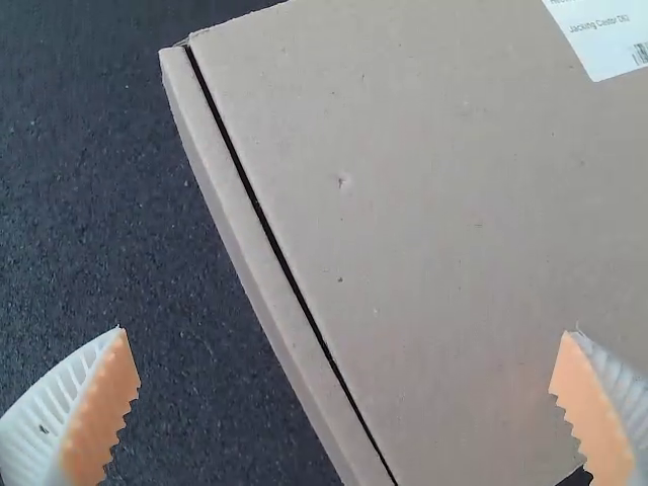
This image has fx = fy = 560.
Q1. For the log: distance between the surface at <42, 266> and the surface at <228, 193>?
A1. 11.7 cm.

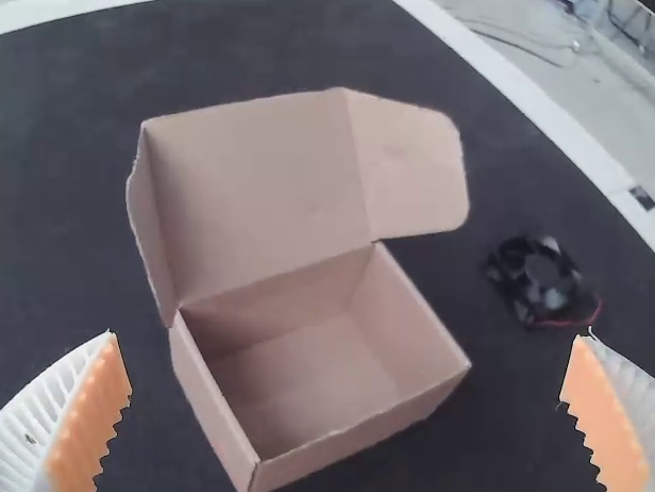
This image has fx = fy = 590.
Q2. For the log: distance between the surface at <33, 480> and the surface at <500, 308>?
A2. 53.9 cm.

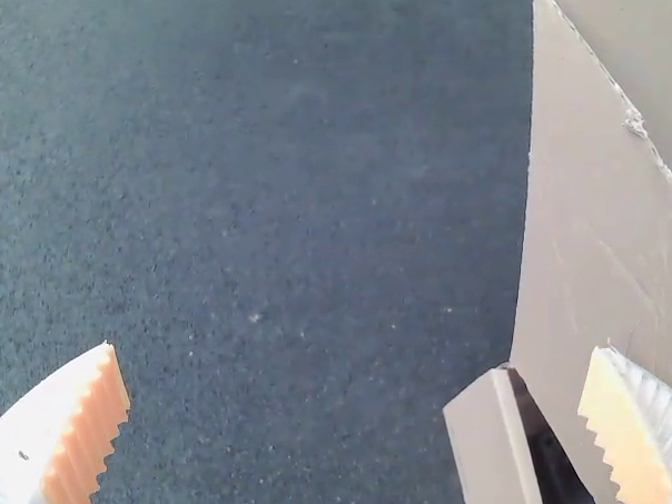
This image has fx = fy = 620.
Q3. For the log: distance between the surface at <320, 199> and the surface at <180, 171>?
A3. 7.9 cm.

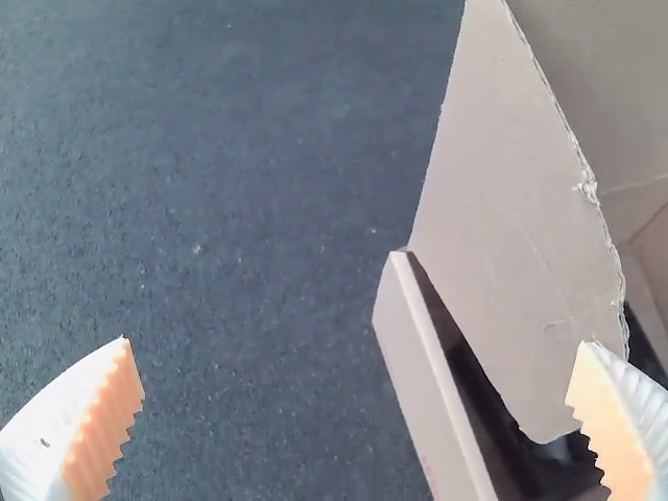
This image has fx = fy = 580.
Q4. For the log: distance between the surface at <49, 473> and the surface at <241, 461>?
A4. 19.4 cm.

